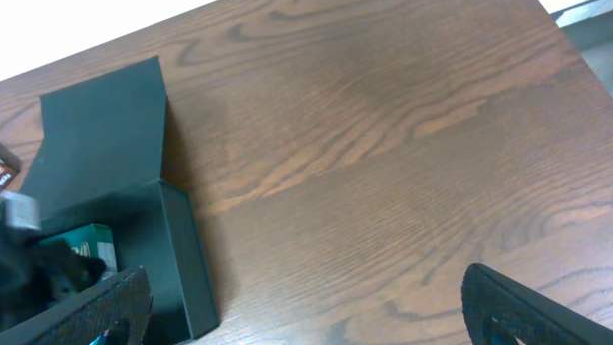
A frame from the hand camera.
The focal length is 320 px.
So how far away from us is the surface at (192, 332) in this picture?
32.5 cm

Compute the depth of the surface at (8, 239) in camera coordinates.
27.6 cm

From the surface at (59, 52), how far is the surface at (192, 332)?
50.3 cm

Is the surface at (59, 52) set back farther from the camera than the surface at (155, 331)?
yep

